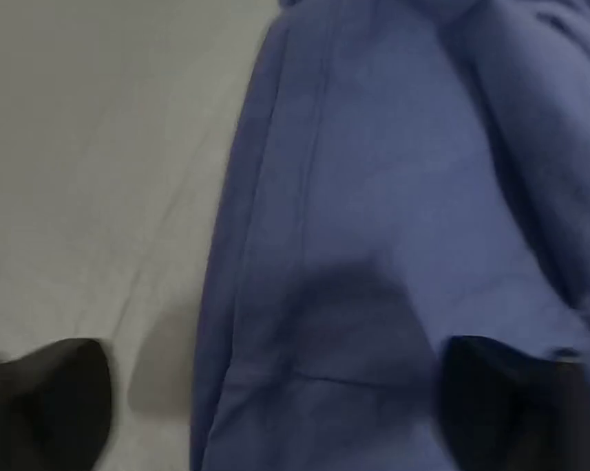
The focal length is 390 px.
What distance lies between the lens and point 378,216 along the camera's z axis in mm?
152

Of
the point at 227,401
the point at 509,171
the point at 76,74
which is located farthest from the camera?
the point at 509,171

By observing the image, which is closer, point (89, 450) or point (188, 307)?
point (89, 450)

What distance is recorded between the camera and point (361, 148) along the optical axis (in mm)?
158

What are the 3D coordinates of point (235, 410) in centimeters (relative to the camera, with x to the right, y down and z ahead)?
(-1.8, 5.7, 11.9)

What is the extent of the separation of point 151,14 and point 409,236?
0.501 ft

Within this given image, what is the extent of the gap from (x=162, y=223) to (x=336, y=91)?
9.3cm

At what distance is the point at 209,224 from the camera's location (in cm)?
13.0

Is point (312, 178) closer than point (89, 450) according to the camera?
No

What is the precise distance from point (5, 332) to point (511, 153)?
217 millimetres

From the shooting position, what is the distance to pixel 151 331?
0.12 meters

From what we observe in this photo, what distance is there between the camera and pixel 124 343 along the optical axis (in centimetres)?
11.7

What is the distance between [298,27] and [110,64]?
0.09 m

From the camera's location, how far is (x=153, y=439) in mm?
112

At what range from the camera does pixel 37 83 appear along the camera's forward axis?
13.8cm

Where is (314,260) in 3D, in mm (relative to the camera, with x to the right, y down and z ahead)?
(6, 8, 129)

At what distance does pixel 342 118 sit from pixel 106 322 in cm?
12.1

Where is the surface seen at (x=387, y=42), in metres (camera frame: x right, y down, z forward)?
(0.046, -0.091, 0.168)

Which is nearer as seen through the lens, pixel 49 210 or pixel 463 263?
pixel 49 210

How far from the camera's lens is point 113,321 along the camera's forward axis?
0.388 ft

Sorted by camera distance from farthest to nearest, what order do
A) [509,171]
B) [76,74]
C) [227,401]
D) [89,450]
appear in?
[509,171]
[76,74]
[227,401]
[89,450]

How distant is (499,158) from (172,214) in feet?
0.49

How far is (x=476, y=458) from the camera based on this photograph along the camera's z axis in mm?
91
